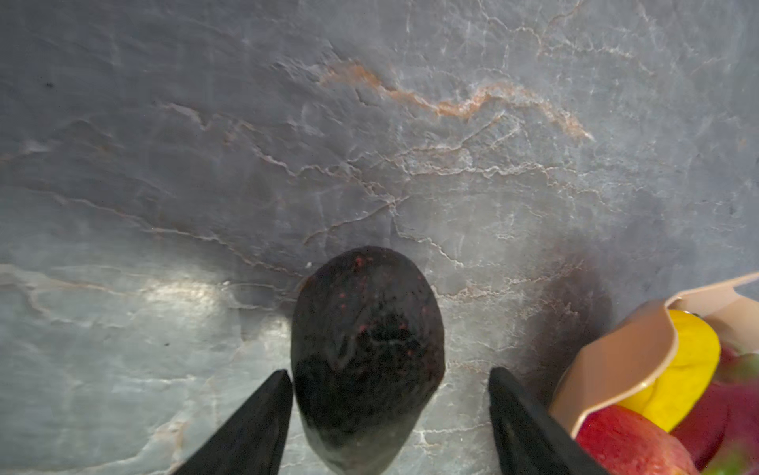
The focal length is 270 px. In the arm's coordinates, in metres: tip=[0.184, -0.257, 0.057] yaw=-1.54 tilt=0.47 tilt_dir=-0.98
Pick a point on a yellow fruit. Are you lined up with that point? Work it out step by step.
Yellow fruit: pixel (665, 401)
Spot straight below the gripper: (342, 321)
Offset right in the picture ~ 0.178 m
Offset up in the picture ~ -0.056 m
Picture right, in the arm's axes = (cos(yaw), sin(yaw)) = (cos(-1.54), sin(-1.54)) = (0.031, -1.000)
Picture up, in the arm's axes = (-sin(yaw), cos(yaw)) = (1.000, 0.031)
Move = offset right * picture right + offset up * picture up = 0.178 * (0.031, -1.000) + (-0.056) * (1.000, 0.031) = (-0.050, -0.180) m
Target = tip + move = (0.184, -0.257) + (-0.050, -0.180) = (0.134, -0.437) m
Distance to move = sqrt((-0.050)**2 + (-0.180)**2) = 0.187 m
Lined up (within 0.02 m)? 0.187 >= 0.02, so no
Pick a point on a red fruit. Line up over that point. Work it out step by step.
Red fruit: pixel (625, 442)
Spot straight below the gripper: (342, 321)
Offset right in the picture ~ 0.119 m
Offset up in the picture ~ -0.051 m
Picture right, in the arm's axes = (cos(yaw), sin(yaw)) = (cos(-1.54), sin(-1.54)) = (0.031, -1.000)
Picture up, in the arm's axes = (-sin(yaw), cos(yaw)) = (1.000, 0.031)
Move = offset right * picture right + offset up * picture up = 0.119 * (0.031, -1.000) + (-0.051) * (1.000, 0.031) = (-0.047, -0.121) m
Target = tip + move = (0.184, -0.257) + (-0.047, -0.121) = (0.137, -0.378) m
Distance to move = sqrt((-0.047)**2 + (-0.121)**2) = 0.130 m
Already lined up (within 0.02 m)? 0.130 >= 0.02, so no
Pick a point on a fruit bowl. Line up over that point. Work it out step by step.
Fruit bowl: pixel (618, 365)
Spot straight below the gripper: (342, 321)
Offset right in the picture ~ 0.135 m
Offset up in the picture ~ -0.025 m
Picture right, in the arm's axes = (cos(yaw), sin(yaw)) = (cos(-1.54), sin(-1.54)) = (0.031, -1.000)
Picture up, in the arm's axes = (-sin(yaw), cos(yaw)) = (1.000, 0.031)
Move = offset right * picture right + offset up * picture up = 0.135 * (0.031, -1.000) + (-0.025) * (1.000, 0.031) = (-0.021, -0.136) m
Target = tip + move = (0.184, -0.257) + (-0.021, -0.136) = (0.163, -0.393) m
Distance to move = sqrt((-0.021)**2 + (-0.136)**2) = 0.138 m
Already lined up (within 0.02 m)? 0.138 >= 0.02, so no
